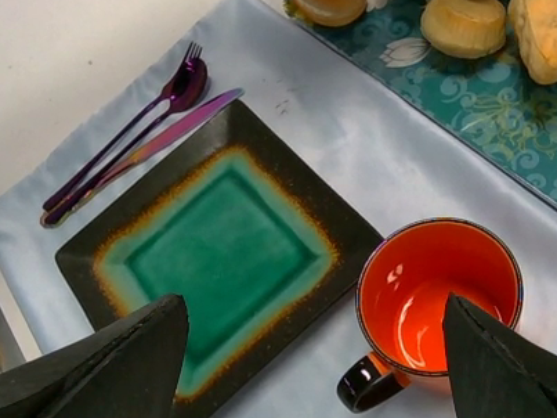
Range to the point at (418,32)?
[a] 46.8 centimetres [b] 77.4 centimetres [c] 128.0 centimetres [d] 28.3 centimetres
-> [a] 46.8 centimetres
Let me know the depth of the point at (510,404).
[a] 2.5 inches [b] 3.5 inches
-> [b] 3.5 inches
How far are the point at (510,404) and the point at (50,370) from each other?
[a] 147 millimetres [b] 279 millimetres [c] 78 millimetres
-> [c] 78 millimetres
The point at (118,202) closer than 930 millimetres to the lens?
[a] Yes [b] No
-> [a] Yes
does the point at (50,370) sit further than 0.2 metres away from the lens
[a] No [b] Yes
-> [a] No
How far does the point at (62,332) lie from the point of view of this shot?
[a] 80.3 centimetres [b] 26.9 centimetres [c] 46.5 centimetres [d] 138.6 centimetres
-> [c] 46.5 centimetres
